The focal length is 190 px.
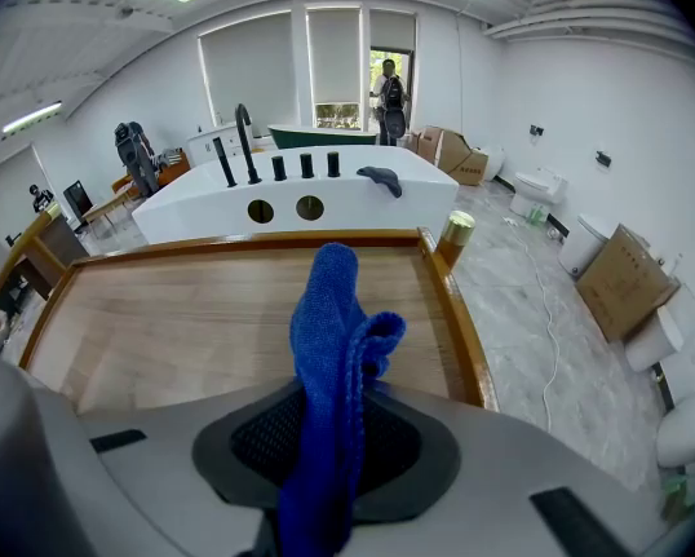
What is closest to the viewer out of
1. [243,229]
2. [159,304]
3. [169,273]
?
[159,304]

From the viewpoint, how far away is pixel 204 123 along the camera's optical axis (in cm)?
229.3

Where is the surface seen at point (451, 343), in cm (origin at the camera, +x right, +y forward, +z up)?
(7.6, 13.1, -4.6)

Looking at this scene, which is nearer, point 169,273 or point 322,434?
point 322,434

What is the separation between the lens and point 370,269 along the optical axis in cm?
17.8

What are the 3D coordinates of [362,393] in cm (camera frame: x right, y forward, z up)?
(0.7, 8.2, -5.3)

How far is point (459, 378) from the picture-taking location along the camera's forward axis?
0.114 metres

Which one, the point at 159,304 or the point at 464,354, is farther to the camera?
the point at 159,304

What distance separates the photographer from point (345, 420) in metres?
0.078

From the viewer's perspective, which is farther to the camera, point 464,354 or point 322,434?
point 464,354

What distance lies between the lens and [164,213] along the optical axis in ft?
2.104

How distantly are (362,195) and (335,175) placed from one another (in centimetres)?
12.7

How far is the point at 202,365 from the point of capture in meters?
0.116

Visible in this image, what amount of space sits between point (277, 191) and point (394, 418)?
0.770 meters

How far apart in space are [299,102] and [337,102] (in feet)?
2.124

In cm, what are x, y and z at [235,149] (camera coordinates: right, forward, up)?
(-170.0, 245.8, 204.2)

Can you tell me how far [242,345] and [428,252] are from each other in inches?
6.93

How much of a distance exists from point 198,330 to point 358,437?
5.77 inches

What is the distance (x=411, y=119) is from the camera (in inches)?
104.57

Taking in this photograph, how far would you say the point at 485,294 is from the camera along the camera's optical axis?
1.066 metres

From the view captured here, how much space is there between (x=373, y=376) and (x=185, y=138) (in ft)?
14.397

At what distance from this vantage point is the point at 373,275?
0.569 feet

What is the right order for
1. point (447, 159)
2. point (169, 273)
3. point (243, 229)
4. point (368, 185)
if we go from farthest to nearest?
point (447, 159) > point (243, 229) > point (368, 185) > point (169, 273)
